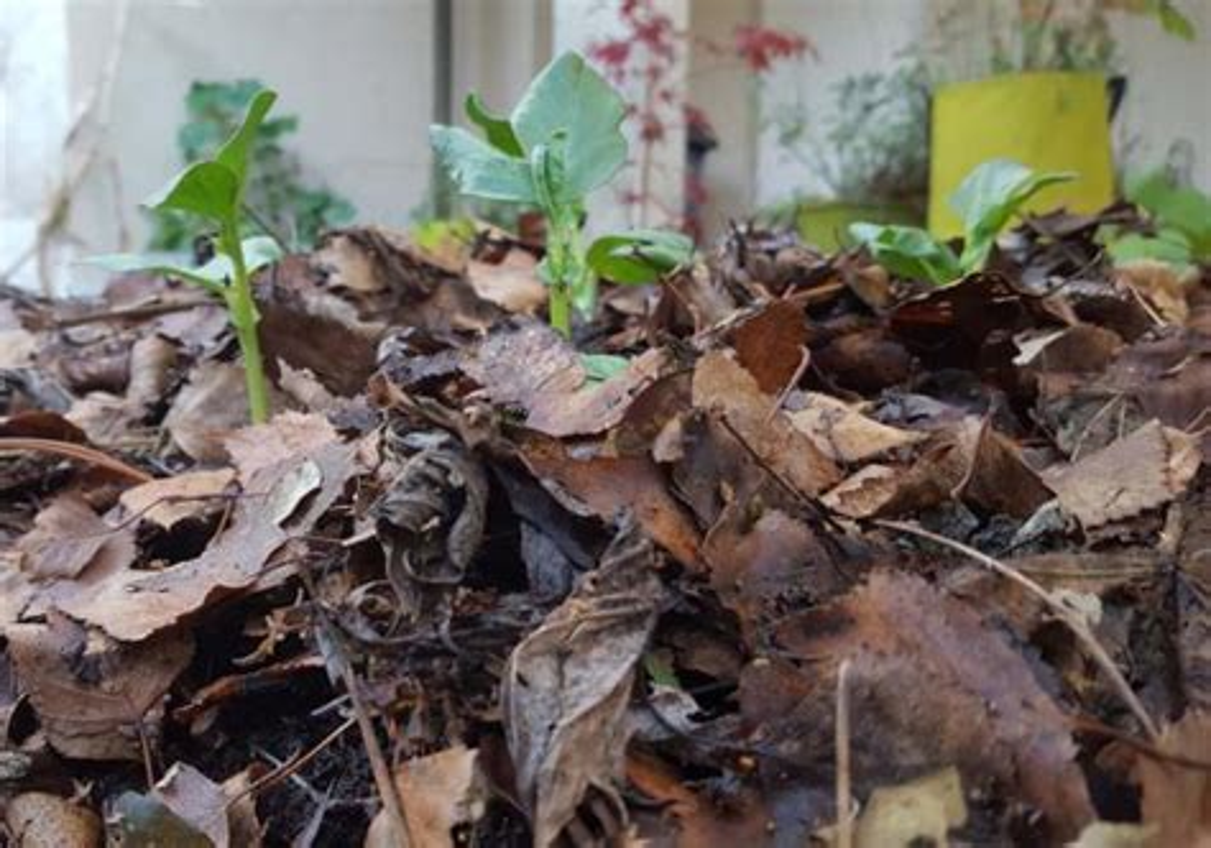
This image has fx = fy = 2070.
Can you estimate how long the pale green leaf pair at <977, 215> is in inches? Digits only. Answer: 2.6
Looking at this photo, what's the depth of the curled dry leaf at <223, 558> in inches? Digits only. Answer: 19.7
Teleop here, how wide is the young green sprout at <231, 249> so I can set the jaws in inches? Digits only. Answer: 2.0
